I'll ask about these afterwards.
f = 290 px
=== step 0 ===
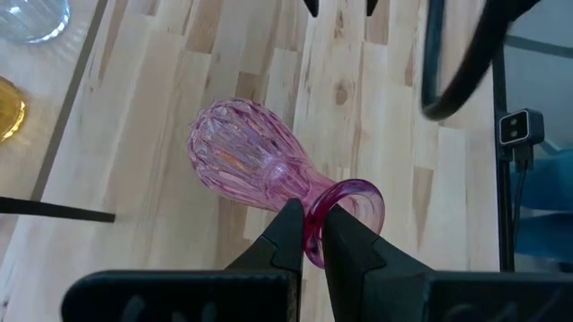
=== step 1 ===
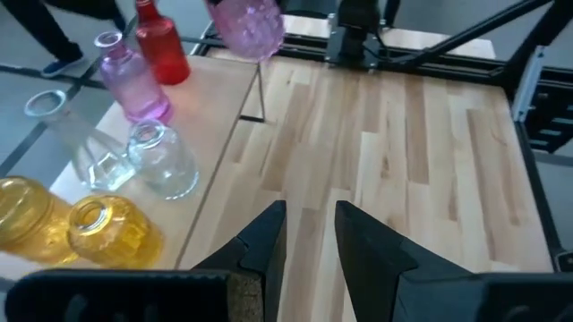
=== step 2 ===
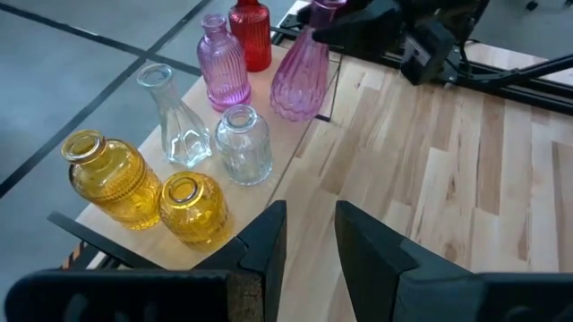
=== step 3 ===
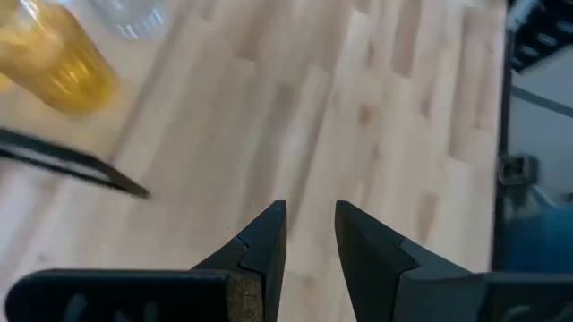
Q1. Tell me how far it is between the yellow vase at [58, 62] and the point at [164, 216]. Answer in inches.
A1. 9.3

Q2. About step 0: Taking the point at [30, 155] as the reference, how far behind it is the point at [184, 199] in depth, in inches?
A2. 5.8

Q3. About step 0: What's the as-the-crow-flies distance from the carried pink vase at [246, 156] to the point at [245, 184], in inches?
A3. 0.6

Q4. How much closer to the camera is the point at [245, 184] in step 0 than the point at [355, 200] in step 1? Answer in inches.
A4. 14.5

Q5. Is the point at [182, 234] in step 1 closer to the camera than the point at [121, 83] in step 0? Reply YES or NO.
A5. YES

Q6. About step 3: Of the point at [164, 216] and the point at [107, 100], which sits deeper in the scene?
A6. point at [164, 216]

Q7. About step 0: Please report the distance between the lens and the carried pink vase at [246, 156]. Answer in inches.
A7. 5.9

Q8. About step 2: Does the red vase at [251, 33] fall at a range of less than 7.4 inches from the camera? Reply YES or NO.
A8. NO

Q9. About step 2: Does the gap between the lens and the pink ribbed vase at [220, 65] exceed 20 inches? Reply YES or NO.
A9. NO

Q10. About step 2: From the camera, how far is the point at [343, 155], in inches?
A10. 22.3

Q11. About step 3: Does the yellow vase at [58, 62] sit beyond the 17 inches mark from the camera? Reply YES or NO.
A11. NO

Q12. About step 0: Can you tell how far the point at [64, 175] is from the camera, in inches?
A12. 14.1

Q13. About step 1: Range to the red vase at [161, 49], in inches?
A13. 16.6

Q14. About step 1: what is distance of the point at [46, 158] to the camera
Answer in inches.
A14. 61.2

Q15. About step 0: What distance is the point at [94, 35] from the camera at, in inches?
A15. 10.3

